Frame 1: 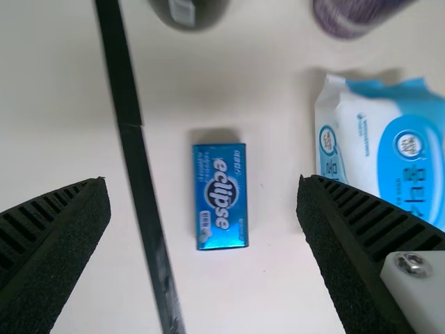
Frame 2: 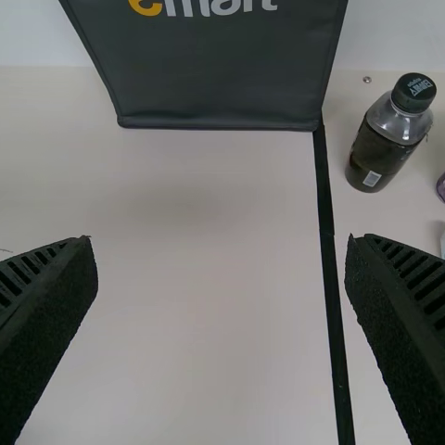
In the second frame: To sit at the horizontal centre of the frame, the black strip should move left.
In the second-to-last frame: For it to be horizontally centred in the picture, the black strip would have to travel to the right.
